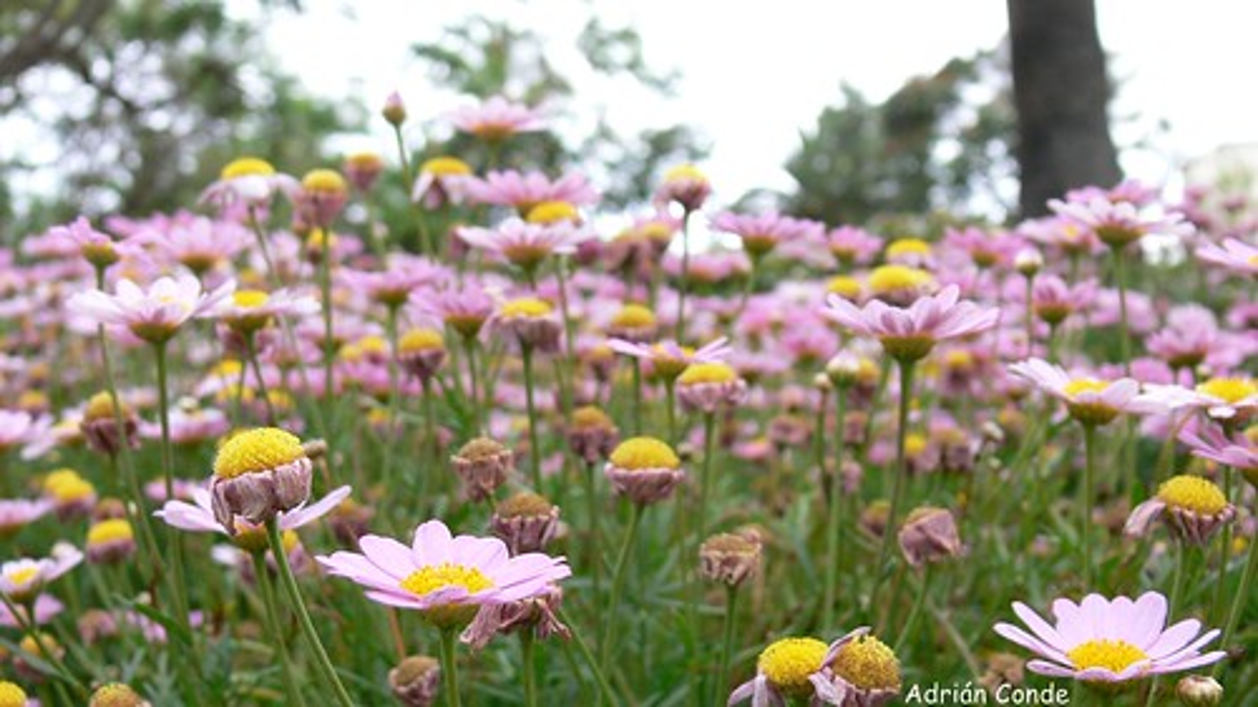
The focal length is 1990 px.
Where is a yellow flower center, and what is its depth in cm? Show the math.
Location: (257, 451)
Edges: (215, 464), (300, 441)
Span in pixels = √((300 - 215)² + (464 - 441)²) = 88 px
Actual span ≈ 1.6 cm
Depth = focal length · actual span / span in pixels = 1990 · 1.6 / 88 = 36.2 cm
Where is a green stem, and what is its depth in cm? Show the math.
Location: (894, 479)
Edges: (871, 607), (912, 363)
Span in pixels = √((912 - 871)² + (607 - 363)²) = 247 px
Actual span ≈ 5.5 cm
Depth = focal length · actual span / span in pixels = 1990 · 5.5 / 247 = 44.3 cm
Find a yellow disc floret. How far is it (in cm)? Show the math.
Location: (446, 579)
Edges: (403, 579), (489, 579)
Span in pixels = 489 - 403 = 86 px
Actual span ≈ 1.5 cm
Depth = focal length · actual span / span in pixels = 1990 · 1.5 / 86 = 34.7 cm
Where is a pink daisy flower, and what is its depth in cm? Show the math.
Location: (446, 572)
Edges: (318, 559), (569, 574)
Span in pixels = √((569 - 318)² + (574 - 559)²) = 251 px
Actual span ≈ 4.5 cm
Depth = focal length · actual span / span in pixels = 1990 · 4.5 / 251 = 35.7 cm
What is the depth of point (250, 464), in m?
0.358
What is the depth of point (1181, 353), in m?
0.598
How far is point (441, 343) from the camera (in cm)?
57.2
